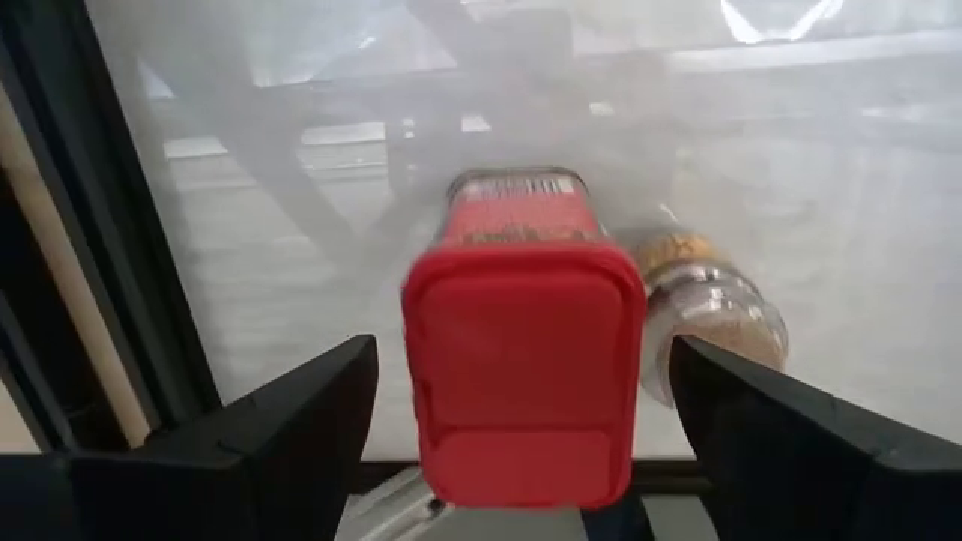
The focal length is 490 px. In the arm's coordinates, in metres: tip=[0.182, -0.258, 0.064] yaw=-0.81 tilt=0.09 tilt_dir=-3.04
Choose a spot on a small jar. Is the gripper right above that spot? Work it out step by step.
Small jar: at (707, 307)
Spot straight below the gripper: (529, 359)
Offset right in the image: about 0.044 m
Offset up in the image: about 0.005 m
Image right, in the arm's axes = (cos(yaw), sin(yaw)) = (cos(-0.81), sin(-0.81)) = (0.689, -0.724)
Image up, in the arm's axes = (-sin(yaw), cos(yaw)) = (0.724, 0.689)
Move = offset right * image right + offset up * image up = 0.044 * (0.689, -0.724) + 0.005 * (0.724, 0.689) = (0.034, -0.028) m
Target = tip + move = (0.182, -0.258) + (0.034, -0.028) = (0.216, -0.286) m
Length of the move = sqrt(0.034^2 + (-0.028)^2) = 0.044 m
Lined up (within 0.02 m)? 0.044 >= 0.02, so no
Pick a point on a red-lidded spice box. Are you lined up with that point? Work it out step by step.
Red-lidded spice box: at (523, 361)
Spot straight below the gripper: (529, 359)
Offset right in the image: about -0.002 m
Offset up in the image: about 0.008 m
Image right, in the arm's axes = (cos(yaw), sin(yaw)) = (cos(-0.81), sin(-0.81)) = (0.689, -0.724)
Image up, in the arm's axes = (-sin(yaw), cos(yaw)) = (0.724, 0.689)
Move = offset right * image right + offset up * image up = -0.002 * (0.689, -0.724) + 0.008 * (0.724, 0.689) = (0.004, 0.007) m
Target = tip + move = (0.182, -0.258) + (0.004, 0.007) = (0.186, -0.251) m
Length of the move = sqrt(0.004^2 + 0.007^2) = 0.008 m
Lined up (within 0.02 m)? 0.008 < 0.02, so yes
